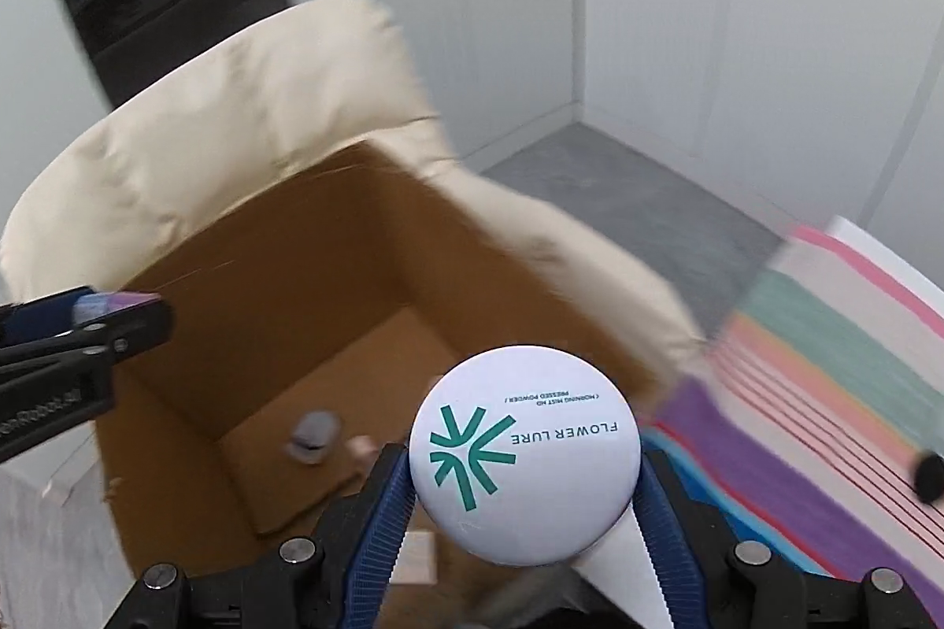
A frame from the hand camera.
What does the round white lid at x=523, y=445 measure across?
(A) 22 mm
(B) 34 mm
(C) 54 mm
(C) 54 mm
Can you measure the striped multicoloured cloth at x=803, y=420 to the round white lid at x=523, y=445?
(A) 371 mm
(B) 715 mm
(A) 371 mm
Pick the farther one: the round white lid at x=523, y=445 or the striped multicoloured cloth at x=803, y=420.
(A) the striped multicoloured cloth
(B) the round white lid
(A) the striped multicoloured cloth
